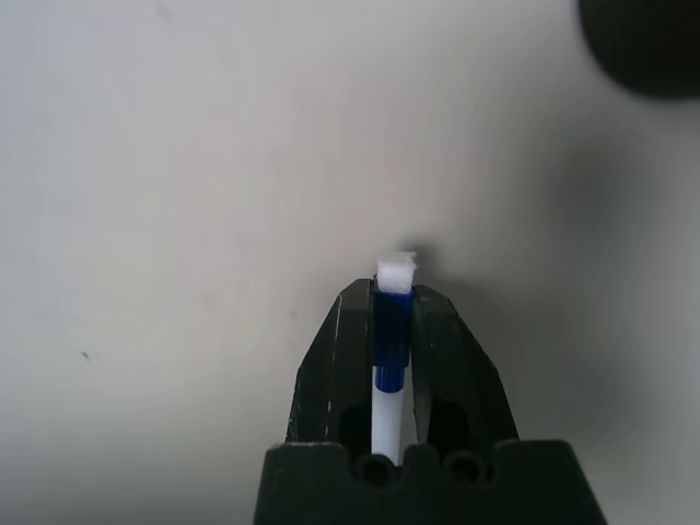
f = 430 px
Please compute the straight-line distance between point (96,73) and the white pen at (388,361). Measure in inches.
Answer:
~4.8 in.
Estimate the distance from the camera to the white pen at (388,361). Measure in inches.
Answer:
~5.1 in.
Which has the larger distance to the camera, point (96,73) or point (186,346)?
Answer:
Point (186,346).
please estimate depth for point (61,416)
Measure in inches.
Answer:
~6.5 in.
Seen from the camera, which is farther off, point (512,357) or point (230,101)?
Answer:
Point (512,357).
What is the direct line distance between point (22,279) and point (601,241), in inches?
Answer:
~7.7 in.
Tell me the distance from the viewpoint to point (601,241). Measure in inches.
Answer:
~5.4 in.
What depth does the camera see point (22,279) at, in inches?
Answer:
~5.9 in.
